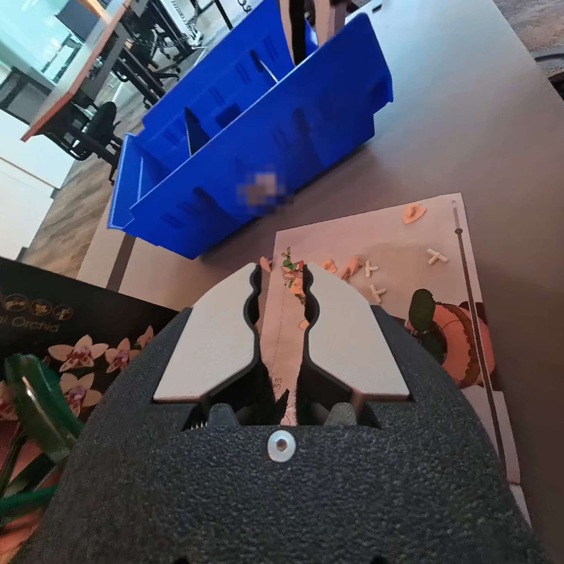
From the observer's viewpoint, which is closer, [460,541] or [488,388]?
[460,541]

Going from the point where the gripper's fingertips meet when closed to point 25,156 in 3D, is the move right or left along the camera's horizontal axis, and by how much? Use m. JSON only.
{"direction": "left", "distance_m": 3.834}

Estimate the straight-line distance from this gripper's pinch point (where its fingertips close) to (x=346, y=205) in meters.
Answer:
0.139

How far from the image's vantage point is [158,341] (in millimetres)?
80

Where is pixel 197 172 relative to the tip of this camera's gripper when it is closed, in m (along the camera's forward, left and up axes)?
(0.075, 0.078, 0.093)

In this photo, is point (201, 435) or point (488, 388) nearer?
point (201, 435)

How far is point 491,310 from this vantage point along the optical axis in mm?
157

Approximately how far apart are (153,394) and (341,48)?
243mm

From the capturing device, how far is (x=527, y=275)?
155mm

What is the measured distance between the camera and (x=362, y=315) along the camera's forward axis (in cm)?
8.9

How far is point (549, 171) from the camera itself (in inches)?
6.71

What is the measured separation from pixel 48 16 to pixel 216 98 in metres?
5.951

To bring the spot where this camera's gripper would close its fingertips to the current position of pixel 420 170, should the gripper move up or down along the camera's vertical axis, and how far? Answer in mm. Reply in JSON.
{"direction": "up", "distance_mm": 94}

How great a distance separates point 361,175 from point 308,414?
9.20 inches

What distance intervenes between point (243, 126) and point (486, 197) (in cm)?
20.2

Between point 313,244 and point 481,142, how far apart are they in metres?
0.165

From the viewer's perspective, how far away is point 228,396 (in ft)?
0.221

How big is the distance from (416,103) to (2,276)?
0.392 metres

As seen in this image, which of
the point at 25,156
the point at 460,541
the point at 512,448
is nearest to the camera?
the point at 460,541

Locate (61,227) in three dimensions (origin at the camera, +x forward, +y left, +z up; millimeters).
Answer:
(3071, 2857, 711)

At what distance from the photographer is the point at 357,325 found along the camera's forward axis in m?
0.085

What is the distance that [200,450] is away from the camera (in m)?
0.049

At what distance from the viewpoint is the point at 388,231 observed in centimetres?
21.2

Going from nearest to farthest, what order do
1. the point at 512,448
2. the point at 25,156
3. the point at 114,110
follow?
the point at 512,448, the point at 114,110, the point at 25,156

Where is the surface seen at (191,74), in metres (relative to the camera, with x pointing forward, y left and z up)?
(0.317, 0.121, 0.278)

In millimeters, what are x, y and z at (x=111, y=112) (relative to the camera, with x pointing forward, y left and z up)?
(2181, 1569, 1564)

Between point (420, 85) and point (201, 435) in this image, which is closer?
point (201, 435)
